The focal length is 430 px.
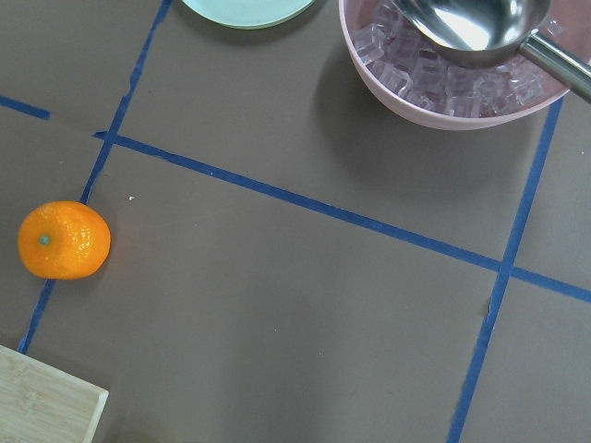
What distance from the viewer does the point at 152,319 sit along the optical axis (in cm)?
40.5

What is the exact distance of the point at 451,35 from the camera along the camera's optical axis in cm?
33.0

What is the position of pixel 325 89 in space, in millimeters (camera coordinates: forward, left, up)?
(420, -28, 128)

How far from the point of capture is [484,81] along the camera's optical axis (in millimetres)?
354

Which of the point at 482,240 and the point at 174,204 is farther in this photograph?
the point at 174,204

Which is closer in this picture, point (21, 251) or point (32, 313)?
point (21, 251)

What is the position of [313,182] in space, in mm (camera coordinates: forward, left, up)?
(409, -16, 36)

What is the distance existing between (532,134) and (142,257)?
1.269ft

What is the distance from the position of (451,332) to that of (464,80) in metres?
0.218

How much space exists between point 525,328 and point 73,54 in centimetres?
51.8

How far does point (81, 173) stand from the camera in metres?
0.430

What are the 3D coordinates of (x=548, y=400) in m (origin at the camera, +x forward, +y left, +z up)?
(0.368, -0.217, -0.156)

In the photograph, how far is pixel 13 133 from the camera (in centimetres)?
44.2

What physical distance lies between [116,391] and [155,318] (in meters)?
0.076

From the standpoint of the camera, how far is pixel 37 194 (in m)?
0.432

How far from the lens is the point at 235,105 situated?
0.426 m

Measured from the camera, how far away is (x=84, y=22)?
1.482ft

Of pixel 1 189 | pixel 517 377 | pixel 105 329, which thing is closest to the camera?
pixel 517 377

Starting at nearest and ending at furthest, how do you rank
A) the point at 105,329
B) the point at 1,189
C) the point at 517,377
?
the point at 517,377 < the point at 105,329 < the point at 1,189

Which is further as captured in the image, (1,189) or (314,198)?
(1,189)

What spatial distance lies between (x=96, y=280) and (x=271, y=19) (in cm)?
30.7

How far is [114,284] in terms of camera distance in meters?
0.413

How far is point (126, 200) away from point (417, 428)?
0.345 metres
